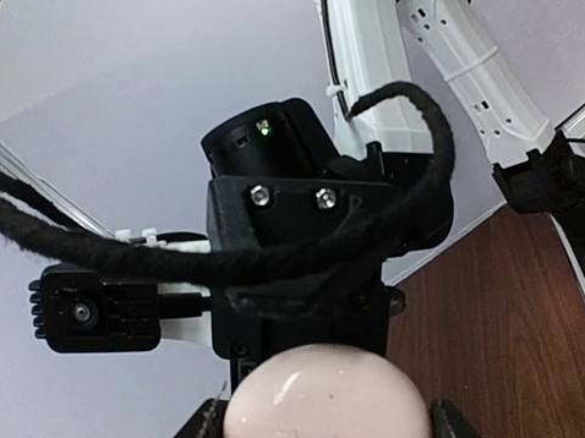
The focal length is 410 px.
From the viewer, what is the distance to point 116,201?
33.23 inches

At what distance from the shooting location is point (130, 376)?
2.499ft

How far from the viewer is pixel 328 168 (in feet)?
0.790

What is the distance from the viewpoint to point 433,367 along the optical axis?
0.501 meters

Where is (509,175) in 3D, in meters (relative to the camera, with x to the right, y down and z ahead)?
(0.213, -0.042, 0.363)

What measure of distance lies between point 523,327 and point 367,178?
1.028 feet

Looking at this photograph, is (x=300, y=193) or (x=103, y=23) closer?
(x=300, y=193)

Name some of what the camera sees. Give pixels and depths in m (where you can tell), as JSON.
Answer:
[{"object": "charging case", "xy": [328, 417], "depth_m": 0.078}, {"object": "fuzzy cloth-braided cable", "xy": [141, 257]}]

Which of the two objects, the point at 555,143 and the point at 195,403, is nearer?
the point at 555,143

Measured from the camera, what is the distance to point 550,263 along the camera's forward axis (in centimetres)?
42.8

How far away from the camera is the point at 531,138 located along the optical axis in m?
0.323

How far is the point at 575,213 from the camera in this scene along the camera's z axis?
360 mm

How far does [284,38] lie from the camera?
0.565 meters

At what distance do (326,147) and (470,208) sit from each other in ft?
1.652

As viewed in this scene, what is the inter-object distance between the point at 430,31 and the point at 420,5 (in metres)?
0.025

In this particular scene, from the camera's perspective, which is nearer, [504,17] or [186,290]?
[186,290]

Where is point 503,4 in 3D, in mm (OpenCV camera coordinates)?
(285, -295, 459)

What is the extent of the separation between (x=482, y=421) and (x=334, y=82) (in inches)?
14.87
